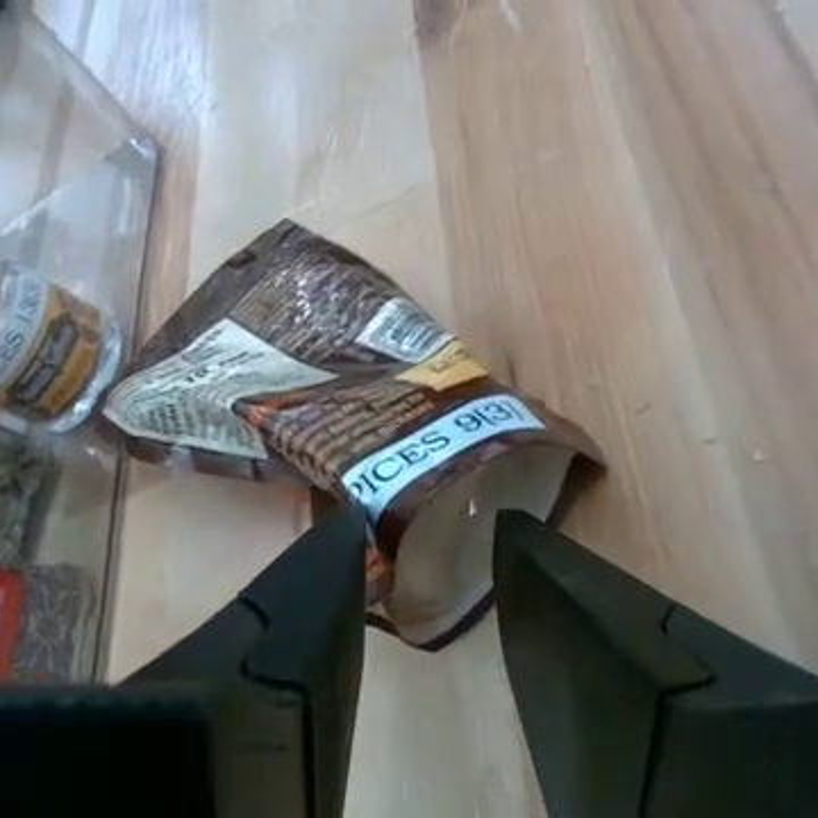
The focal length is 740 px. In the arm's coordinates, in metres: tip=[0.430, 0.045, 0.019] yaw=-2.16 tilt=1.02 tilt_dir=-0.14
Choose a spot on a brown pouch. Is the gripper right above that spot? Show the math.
Brown pouch: pixel (344, 432)
Going straight down, the gripper lands at: (437, 540)
Error right in the picture ≈ -0.016 m
Error up in the picture ≈ 0.022 m
Picture right, in the arm's axes = (cos(yaw), sin(yaw)) = (cos(-2.16), sin(-2.16)) = (-0.556, -0.831)
Picture up, in the arm's axes = (-sin(yaw), cos(yaw)) = (0.831, -0.556)
Move = error right · picture right + error up · picture up = -0.016 · (-0.556, -0.831) + 0.022 · (0.831, -0.556) = (0.027, 0.001) m
Goal = tip + move = (0.430, 0.045) + (0.027, 0.001) = (0.457, 0.046) m
Length of the move = √(0.027² + 0.001²) = 0.027 m
Lined up (within 0.02 m)? 0.027 ≥ 0.02, so no
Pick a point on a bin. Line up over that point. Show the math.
Bin: pixel (128, 228)
Going straight down, the gripper lands at: (437, 540)
Error right in the picture ≈ -0.127 m
Error up in the picture ≈ 0.147 m
Picture right, in the arm's axes = (cos(yaw), sin(yaw)) = (cos(-2.16), sin(-2.16)) = (-0.556, -0.831)
Picture up, in the arm's axes = (-sin(yaw), cos(yaw)) = (0.831, -0.556)
Move = error right · picture right + error up · picture up = -0.127 · (-0.556, -0.831) + 0.147 · (0.831, -0.556) = (0.193, 0.024) m
Goal = tip + move = (0.430, 0.045) + (0.193, 0.024) = (0.623, 0.069) m
Length of the move = √(0.193² + 0.024²) = 0.194 m
Lined up to begin with (within 0.02 m)? 0.194 ≥ 0.02, so no
